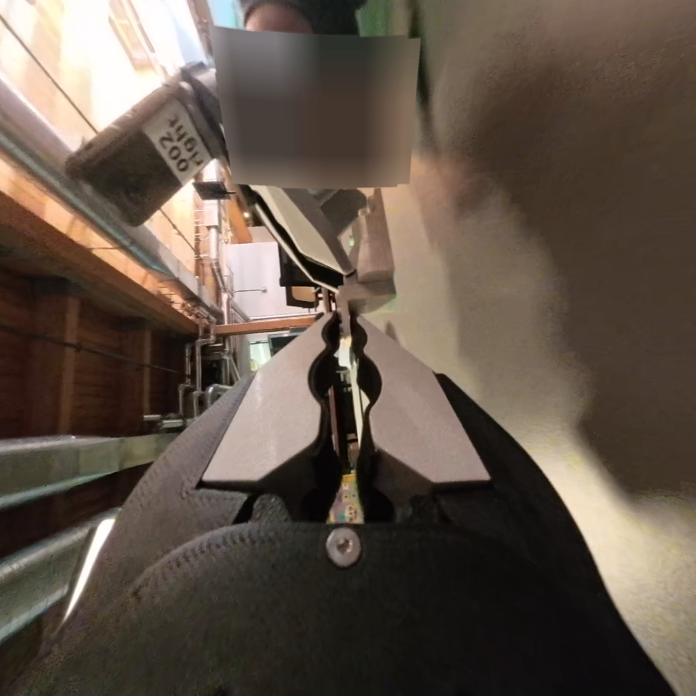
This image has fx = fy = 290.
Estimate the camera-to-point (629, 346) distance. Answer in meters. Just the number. 0.064
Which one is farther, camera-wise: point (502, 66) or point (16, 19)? point (16, 19)
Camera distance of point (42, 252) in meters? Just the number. 2.462
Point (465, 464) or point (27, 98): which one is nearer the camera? point (465, 464)
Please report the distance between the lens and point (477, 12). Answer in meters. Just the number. 0.103
